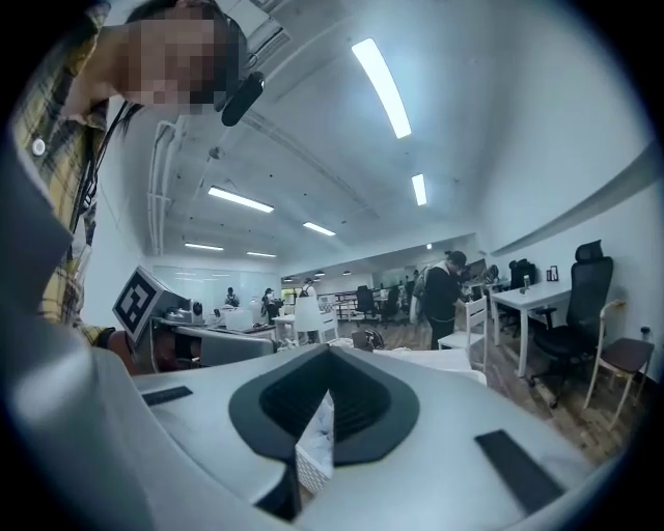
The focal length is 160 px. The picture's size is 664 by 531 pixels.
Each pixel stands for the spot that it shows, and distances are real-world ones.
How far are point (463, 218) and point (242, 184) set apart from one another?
17.699ft

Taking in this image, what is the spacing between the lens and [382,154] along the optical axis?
2.315 metres

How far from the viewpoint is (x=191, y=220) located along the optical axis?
3.697 m

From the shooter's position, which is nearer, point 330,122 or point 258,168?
point 330,122

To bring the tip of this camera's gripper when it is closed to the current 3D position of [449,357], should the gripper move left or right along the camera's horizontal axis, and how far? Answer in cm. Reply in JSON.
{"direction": "right", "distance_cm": 54.8}

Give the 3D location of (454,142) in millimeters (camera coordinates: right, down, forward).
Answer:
(2042, -2031, 1790)

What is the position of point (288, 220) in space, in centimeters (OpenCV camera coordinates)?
(-133.1, -138.2, 467.3)

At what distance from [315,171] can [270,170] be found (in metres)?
0.881

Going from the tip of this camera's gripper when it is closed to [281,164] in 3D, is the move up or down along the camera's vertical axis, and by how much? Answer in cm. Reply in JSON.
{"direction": "up", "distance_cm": 188.7}

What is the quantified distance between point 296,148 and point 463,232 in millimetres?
4254

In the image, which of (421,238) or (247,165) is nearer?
(247,165)

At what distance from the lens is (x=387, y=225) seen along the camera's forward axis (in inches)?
178.81

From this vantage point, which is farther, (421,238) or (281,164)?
(421,238)

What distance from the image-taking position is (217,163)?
2142 mm

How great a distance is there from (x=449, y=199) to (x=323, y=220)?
3774 mm

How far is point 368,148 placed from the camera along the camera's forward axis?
2.219 meters

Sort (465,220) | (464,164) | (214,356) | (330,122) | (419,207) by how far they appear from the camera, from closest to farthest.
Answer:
1. (214,356)
2. (330,122)
3. (464,164)
4. (465,220)
5. (419,207)

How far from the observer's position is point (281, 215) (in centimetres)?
433.8

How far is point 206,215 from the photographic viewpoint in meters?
3.685

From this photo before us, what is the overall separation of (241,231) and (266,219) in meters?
1.414

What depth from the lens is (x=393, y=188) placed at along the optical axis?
3.277 metres

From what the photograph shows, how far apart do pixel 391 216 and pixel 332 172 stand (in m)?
2.532

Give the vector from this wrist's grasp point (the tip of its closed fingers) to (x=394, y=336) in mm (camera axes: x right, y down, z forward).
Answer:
(1329, 1457, 2889)

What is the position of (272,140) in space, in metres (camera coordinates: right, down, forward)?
(-0.917, -1.921, 1.958)

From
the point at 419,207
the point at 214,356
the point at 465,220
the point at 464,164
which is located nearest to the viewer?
the point at 214,356

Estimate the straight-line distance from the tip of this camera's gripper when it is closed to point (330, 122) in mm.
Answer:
2604

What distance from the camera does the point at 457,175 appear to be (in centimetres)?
258.8
